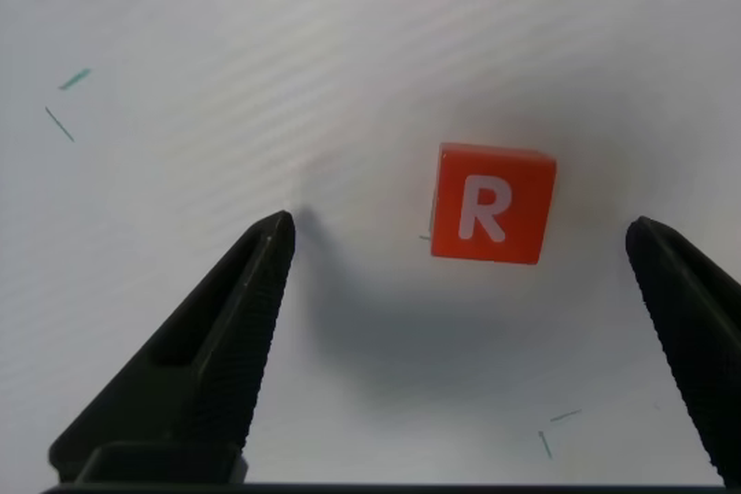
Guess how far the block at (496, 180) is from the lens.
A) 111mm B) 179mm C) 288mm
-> A
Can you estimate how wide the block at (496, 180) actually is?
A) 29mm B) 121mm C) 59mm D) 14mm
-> A
